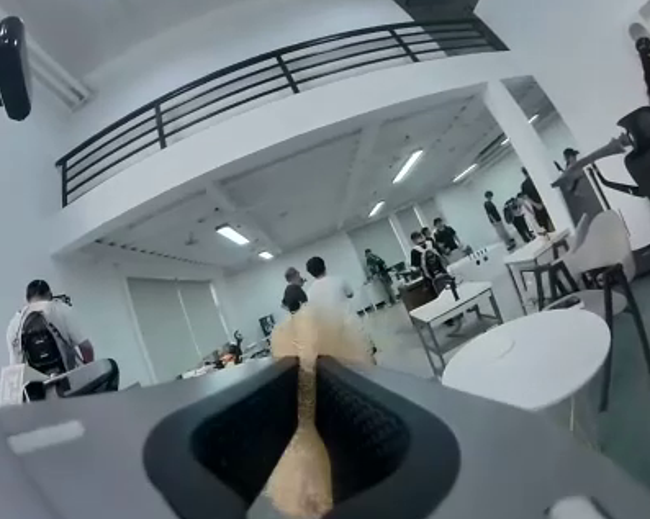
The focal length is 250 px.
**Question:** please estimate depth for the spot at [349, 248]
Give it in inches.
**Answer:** 248 in

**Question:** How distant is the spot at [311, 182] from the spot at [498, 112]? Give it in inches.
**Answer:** 109 in

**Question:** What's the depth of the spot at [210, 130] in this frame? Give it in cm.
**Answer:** 202 cm

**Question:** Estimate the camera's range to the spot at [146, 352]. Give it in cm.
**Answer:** 303 cm

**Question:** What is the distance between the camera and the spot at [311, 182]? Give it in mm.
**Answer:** 3753 mm

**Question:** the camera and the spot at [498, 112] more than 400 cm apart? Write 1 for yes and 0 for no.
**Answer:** 0

